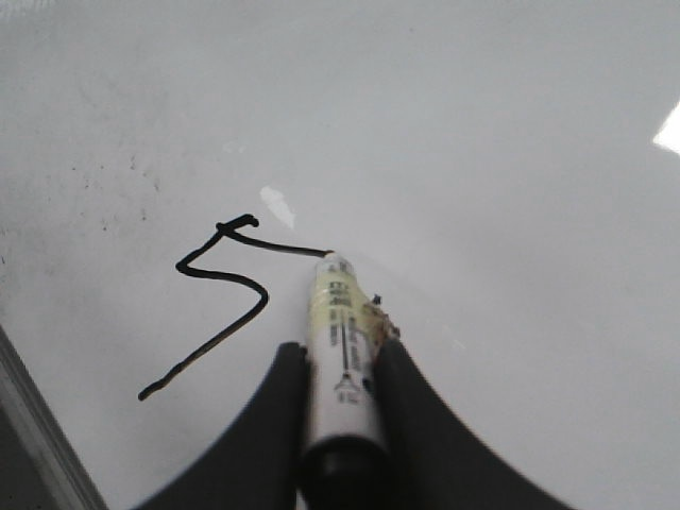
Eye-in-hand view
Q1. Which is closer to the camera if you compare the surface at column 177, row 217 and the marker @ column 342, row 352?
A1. marker @ column 342, row 352

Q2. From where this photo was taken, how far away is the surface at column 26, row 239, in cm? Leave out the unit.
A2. 26.8

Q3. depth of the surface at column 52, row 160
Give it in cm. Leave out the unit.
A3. 27.0

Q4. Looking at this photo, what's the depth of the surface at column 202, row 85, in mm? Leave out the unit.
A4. 243

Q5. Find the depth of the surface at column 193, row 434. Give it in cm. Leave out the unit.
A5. 21.9

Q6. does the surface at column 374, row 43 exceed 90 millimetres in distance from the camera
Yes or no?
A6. Yes

